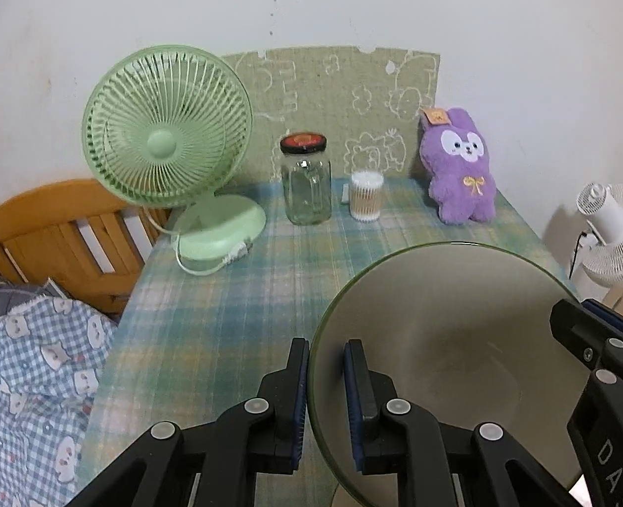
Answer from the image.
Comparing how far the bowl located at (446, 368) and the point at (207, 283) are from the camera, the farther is the point at (207, 283).
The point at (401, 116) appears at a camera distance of 21 inches.
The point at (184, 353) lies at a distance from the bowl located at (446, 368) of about 12 inches.
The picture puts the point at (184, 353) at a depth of 13 inches.
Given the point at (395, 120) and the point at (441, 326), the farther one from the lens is the point at (395, 120).
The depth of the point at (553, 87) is 17 inches.
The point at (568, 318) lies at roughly 4 inches from the camera.
